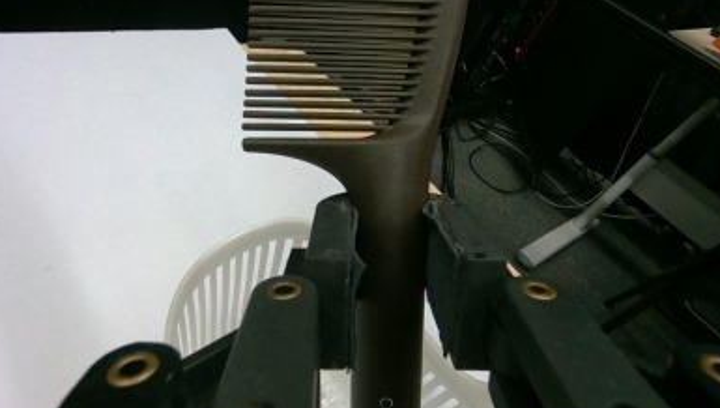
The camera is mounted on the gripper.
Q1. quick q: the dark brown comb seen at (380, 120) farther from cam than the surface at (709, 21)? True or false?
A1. false

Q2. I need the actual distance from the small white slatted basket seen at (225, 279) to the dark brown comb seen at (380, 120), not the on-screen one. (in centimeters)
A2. Estimated: 12.1 cm.

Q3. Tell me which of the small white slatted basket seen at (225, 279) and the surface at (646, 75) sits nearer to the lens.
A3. It looks like the small white slatted basket seen at (225, 279) is nearer.

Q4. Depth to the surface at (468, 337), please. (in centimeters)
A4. Its depth is about 7.7 cm.

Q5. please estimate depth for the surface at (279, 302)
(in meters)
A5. Maybe 0.065 m.

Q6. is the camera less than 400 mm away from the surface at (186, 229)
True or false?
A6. true

